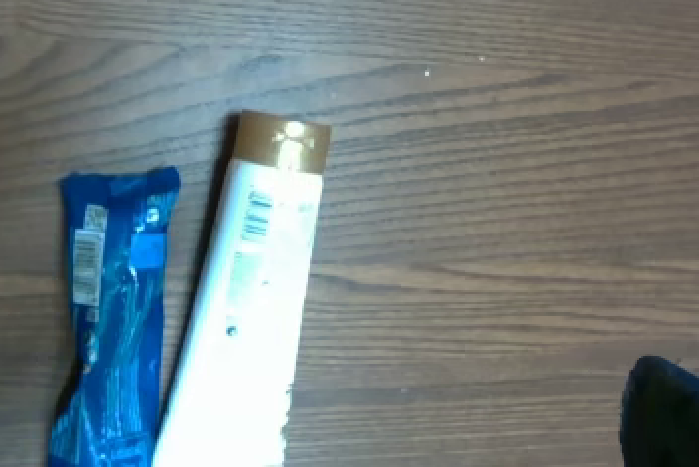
Looking at this frame, how far are the fingertips from the blue packet seen at (x=118, y=207) in inches? 9
How far ahead of the fingertips, along the approach axis, is the tube seen at (x=219, y=450) in inches? 7
In this picture, the tube seen at (x=219, y=450) is left of the gripper or right? left
